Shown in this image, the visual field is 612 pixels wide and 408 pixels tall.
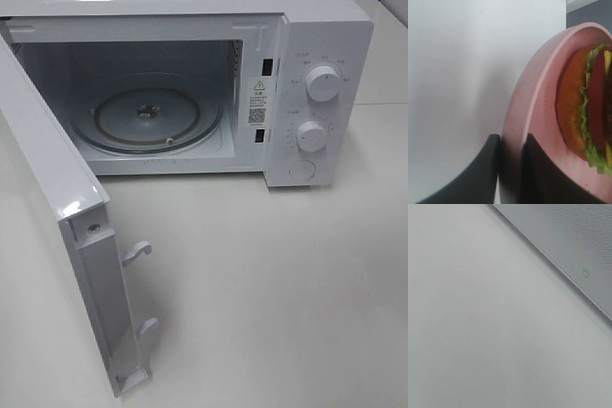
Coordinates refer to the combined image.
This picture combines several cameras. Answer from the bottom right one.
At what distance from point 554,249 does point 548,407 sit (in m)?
0.167

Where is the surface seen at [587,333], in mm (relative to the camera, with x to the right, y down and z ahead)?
(72, 24, 427)

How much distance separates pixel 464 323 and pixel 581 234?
14.0 cm

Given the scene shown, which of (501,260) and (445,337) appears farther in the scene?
(501,260)

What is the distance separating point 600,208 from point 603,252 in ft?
0.139

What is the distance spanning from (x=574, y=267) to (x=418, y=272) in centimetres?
16.1

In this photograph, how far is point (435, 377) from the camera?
1.217ft

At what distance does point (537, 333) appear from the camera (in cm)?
41.7

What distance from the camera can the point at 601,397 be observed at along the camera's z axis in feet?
1.272

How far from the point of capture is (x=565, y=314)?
0.436 m

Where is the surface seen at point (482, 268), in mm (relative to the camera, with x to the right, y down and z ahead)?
(-28, -40, 457)

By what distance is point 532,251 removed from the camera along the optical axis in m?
0.483

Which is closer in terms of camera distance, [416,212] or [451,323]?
[451,323]

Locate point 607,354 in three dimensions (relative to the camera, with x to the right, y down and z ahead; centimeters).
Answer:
(8.7, 4.3, 41.5)

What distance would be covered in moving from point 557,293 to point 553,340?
5.8 cm

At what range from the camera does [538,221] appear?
0.459 meters

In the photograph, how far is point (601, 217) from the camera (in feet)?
1.260

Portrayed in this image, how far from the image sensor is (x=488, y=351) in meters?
0.396

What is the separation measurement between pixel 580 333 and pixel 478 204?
0.671 ft

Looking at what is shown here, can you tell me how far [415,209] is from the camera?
19.60 inches
